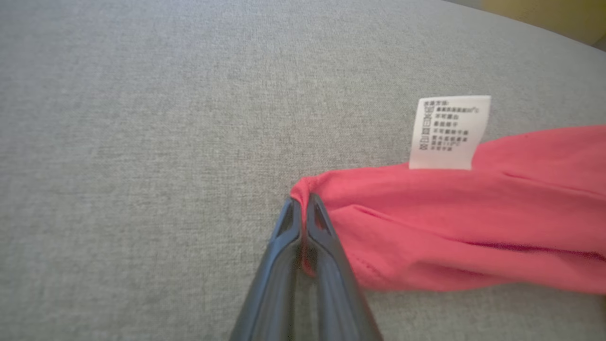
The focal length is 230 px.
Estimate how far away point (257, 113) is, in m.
0.119
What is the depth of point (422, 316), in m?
0.092
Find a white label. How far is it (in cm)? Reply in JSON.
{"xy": [451, 120], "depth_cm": 9.4}
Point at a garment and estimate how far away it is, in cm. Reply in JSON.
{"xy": [499, 223], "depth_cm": 10.3}
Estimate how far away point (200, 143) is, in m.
0.106
